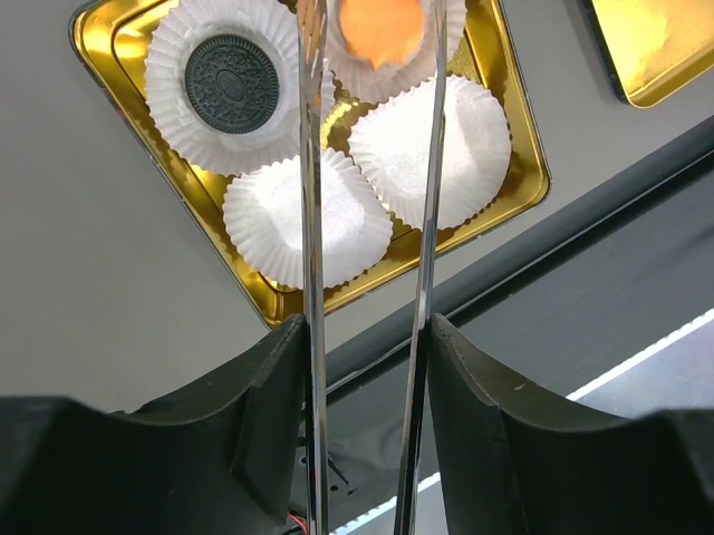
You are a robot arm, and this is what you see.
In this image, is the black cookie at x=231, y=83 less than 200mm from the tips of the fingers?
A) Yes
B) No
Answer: A
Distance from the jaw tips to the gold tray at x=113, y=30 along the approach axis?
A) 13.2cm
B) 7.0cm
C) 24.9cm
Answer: A
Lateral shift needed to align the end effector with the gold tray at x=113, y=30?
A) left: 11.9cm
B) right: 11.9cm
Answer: A
